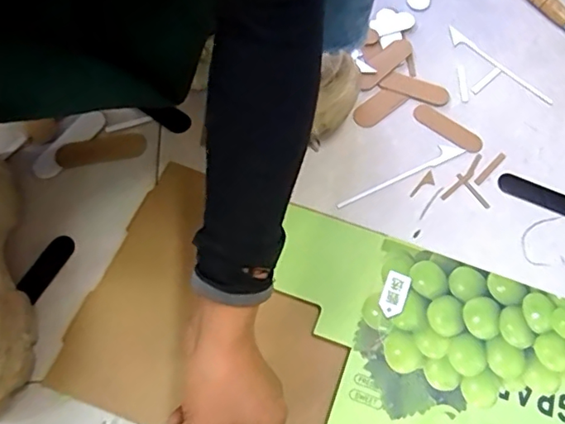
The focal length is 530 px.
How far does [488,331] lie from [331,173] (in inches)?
8.91

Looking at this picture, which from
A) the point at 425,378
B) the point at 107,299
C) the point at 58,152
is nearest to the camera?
the point at 425,378

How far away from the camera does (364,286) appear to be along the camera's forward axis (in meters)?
0.529

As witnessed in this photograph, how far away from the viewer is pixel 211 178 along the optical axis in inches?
13.48

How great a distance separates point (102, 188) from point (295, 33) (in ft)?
1.217

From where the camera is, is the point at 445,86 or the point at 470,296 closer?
the point at 470,296

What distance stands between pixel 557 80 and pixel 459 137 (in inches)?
6.31

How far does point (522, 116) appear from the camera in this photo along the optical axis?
23.68 inches

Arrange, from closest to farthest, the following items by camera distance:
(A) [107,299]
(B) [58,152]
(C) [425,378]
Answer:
(C) [425,378] < (A) [107,299] < (B) [58,152]

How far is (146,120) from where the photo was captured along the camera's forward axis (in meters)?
0.617

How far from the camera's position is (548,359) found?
494 mm

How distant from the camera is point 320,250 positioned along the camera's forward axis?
0.545 metres

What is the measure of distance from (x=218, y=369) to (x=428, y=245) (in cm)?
28.9

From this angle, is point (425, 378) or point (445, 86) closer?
point (425, 378)

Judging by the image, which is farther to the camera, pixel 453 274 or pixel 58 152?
pixel 58 152

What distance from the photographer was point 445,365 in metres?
0.496

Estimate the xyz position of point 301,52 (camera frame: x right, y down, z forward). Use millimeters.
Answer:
(11, -89, 289)

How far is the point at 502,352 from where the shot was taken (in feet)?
1.636

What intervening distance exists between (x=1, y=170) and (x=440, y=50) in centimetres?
50.9

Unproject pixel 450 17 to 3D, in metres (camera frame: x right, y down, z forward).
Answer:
(0.220, -0.255, 0.657)

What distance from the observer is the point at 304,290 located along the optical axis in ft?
1.735

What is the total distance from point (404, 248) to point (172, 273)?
233 mm

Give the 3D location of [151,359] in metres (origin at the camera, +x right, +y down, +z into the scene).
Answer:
(-0.117, 0.132, 0.525)
